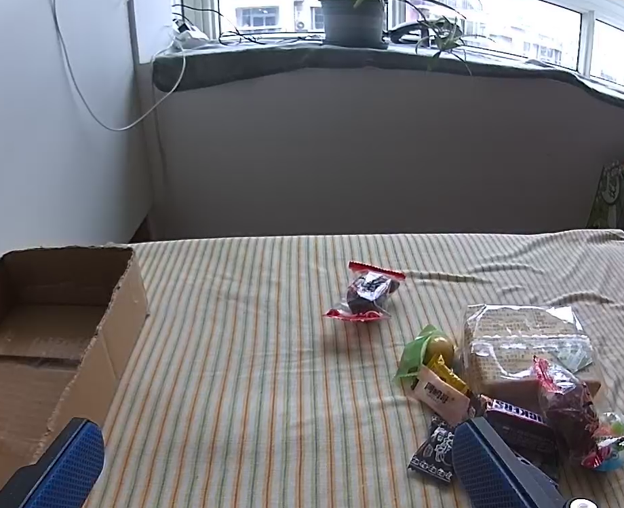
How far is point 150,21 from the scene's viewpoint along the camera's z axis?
76.0 centimetres

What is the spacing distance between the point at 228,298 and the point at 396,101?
23.06 inches

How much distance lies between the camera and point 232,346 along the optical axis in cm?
31.5

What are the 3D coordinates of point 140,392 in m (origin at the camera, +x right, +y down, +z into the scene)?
(-0.121, 0.097, 0.266)

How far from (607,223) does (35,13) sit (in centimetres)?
120.4

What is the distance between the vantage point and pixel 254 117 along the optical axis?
78.3 centimetres

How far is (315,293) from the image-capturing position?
37.5 cm

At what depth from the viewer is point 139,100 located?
2.453ft

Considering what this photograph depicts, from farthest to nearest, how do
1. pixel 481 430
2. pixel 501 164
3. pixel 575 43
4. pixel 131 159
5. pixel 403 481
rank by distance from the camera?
pixel 575 43 > pixel 501 164 > pixel 131 159 > pixel 403 481 > pixel 481 430

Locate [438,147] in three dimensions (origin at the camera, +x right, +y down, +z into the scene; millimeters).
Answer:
(263, -223, 823)

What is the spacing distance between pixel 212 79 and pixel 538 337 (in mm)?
711

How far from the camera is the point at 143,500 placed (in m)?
0.196

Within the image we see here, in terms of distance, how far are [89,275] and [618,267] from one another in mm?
591

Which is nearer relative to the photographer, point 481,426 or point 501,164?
point 481,426

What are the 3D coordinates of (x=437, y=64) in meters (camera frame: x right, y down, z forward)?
(0.251, -0.378, 0.742)

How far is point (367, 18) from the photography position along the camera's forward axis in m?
0.762

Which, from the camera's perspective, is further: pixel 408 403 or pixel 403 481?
pixel 408 403

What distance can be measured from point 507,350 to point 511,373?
0.020 metres

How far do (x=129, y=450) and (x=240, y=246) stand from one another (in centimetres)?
25.6

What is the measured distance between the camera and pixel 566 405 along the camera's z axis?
8.31 inches

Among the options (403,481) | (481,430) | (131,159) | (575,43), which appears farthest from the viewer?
(575,43)

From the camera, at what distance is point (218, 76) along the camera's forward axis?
741 millimetres

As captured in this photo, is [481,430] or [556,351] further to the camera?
[556,351]
